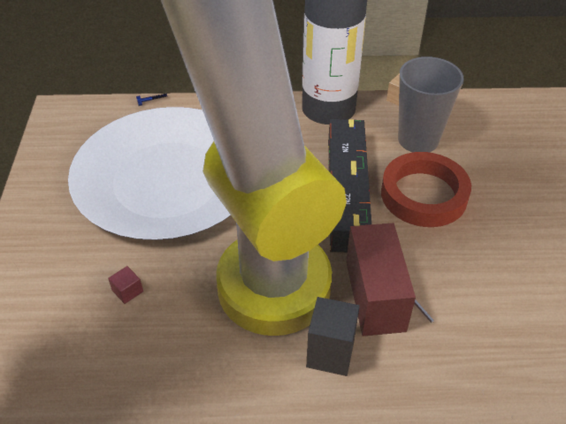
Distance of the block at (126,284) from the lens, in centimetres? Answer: About 70.7 centimetres
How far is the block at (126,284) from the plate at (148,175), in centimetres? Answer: About 18.6 centimetres
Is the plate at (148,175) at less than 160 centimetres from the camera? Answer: Yep
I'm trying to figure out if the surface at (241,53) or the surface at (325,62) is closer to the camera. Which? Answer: The surface at (241,53)
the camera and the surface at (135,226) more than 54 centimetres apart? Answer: Yep
